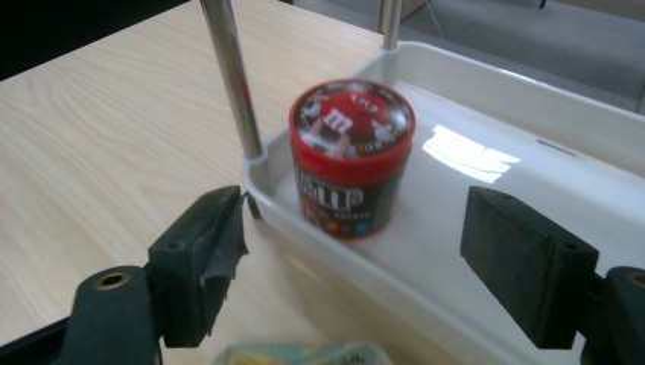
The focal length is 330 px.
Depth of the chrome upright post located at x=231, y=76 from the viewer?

16.3 centimetres.

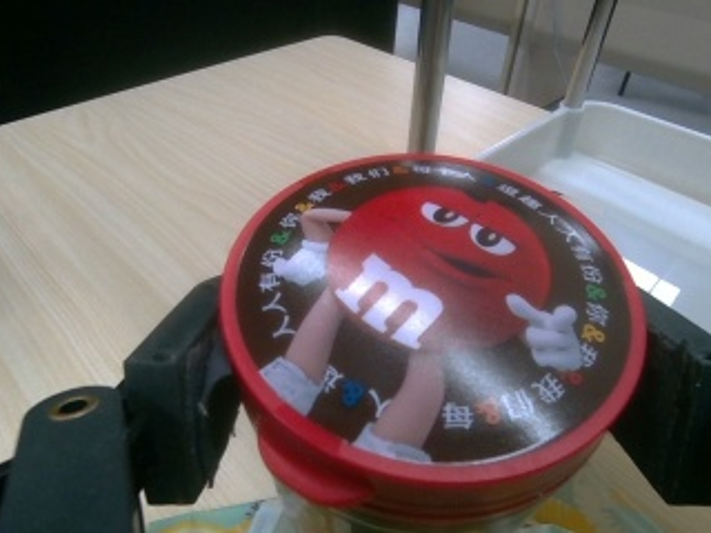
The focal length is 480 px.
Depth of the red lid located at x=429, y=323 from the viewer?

7.2 centimetres.

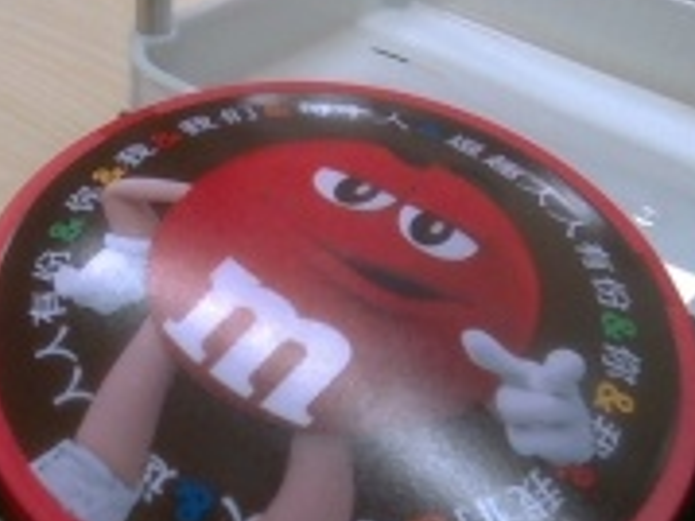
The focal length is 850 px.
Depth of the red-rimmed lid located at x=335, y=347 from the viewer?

7.4 centimetres.

